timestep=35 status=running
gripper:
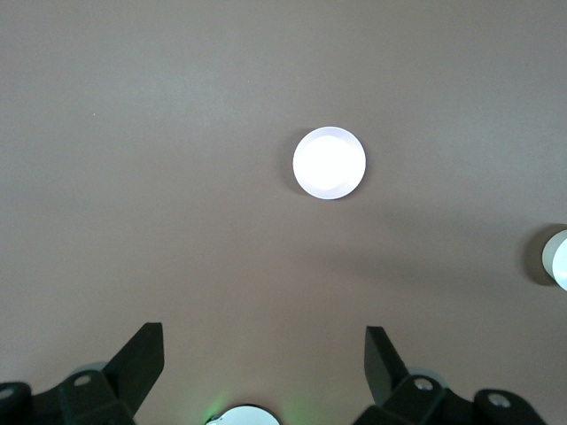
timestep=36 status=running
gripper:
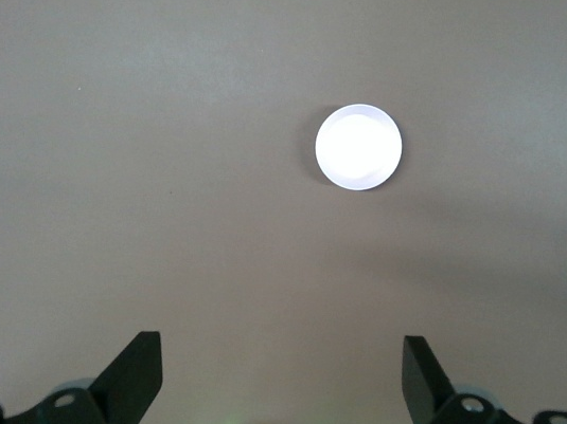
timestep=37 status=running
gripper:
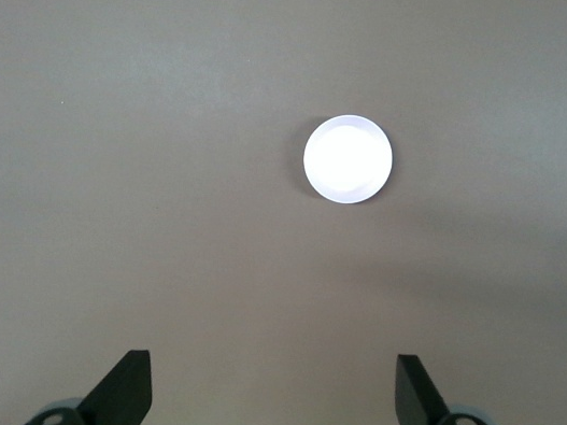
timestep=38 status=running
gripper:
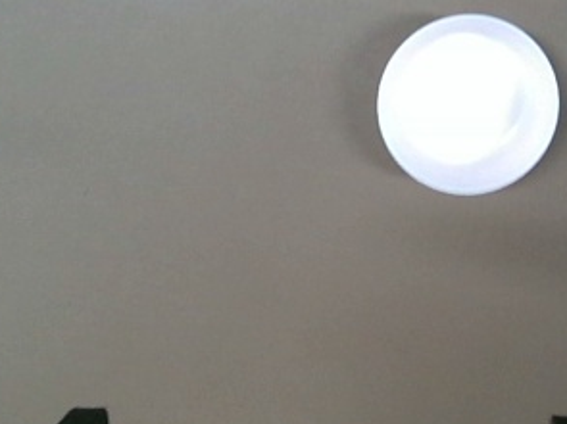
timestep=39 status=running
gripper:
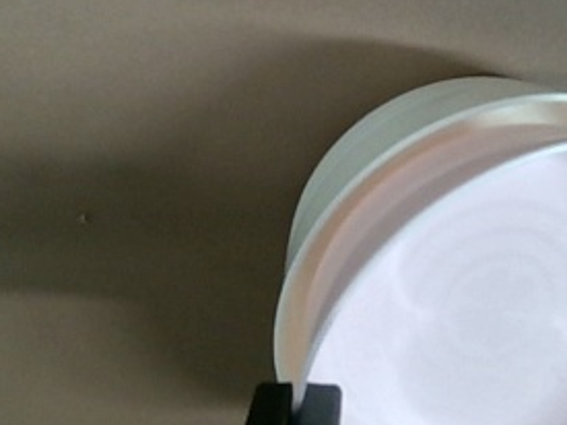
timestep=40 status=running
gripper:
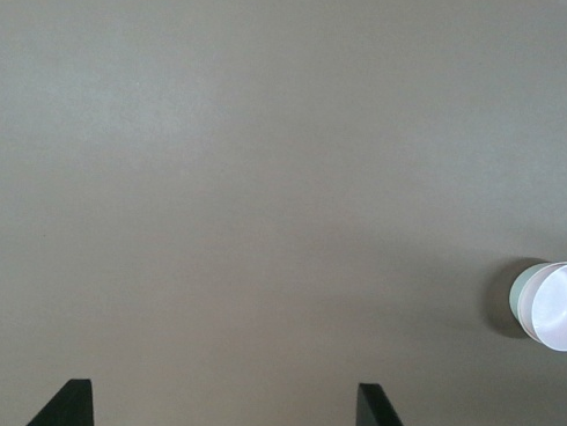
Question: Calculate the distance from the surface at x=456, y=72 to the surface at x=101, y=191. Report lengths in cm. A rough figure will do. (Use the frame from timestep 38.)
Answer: 29

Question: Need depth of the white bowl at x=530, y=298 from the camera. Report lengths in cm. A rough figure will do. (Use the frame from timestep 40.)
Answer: 61

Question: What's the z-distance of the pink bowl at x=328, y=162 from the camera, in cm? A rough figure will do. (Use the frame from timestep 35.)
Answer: 61

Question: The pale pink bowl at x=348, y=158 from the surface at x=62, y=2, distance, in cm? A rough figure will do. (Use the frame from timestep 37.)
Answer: 47

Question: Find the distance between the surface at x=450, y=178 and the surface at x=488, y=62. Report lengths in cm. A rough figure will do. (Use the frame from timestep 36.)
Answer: 17

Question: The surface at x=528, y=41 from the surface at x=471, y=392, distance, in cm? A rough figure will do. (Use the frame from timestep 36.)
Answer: 55

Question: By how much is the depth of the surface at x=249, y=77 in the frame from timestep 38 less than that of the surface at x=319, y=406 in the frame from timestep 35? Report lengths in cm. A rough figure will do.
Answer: 14

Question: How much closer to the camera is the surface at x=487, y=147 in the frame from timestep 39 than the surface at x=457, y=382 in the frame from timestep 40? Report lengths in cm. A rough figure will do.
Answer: 51

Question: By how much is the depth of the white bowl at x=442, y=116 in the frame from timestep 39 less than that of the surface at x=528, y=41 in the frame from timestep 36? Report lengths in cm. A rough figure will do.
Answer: 39

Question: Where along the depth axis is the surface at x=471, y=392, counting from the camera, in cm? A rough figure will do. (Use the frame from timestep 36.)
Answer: 66

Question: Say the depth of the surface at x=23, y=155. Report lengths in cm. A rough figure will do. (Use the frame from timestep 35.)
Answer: 64

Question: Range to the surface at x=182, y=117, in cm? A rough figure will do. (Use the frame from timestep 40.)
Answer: 63

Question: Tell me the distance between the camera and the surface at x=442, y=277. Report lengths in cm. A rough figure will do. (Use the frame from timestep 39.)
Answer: 18

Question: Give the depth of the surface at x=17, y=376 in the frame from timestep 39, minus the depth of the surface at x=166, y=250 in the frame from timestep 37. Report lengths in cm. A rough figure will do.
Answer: -43

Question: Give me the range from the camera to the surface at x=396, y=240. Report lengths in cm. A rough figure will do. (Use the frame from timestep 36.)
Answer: 63

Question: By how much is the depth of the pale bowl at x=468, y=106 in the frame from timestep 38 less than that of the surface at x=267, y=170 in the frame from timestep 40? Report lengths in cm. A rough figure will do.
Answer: 13

